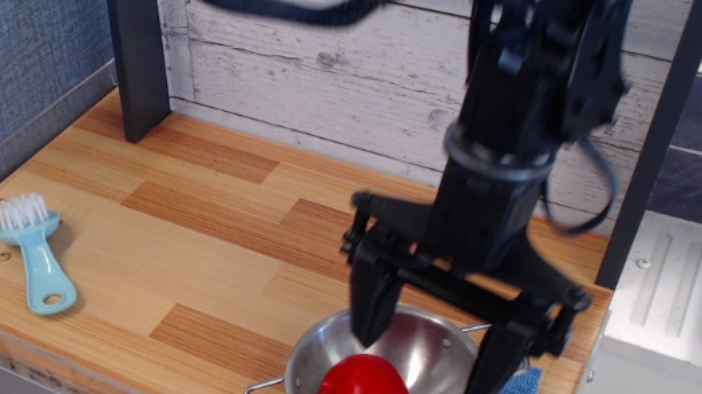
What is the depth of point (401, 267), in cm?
34.2
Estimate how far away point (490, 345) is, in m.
0.322
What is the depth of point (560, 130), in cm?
27.1
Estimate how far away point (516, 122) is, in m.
0.272
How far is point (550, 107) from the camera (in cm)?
27.1
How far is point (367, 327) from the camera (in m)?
0.359
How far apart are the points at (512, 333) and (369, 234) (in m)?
0.072
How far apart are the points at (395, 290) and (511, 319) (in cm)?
6.6
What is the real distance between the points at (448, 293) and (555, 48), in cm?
10.3
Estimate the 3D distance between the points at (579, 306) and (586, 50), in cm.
9.7
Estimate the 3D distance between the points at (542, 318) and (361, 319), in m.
0.079
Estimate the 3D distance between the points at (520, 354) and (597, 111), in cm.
9.5
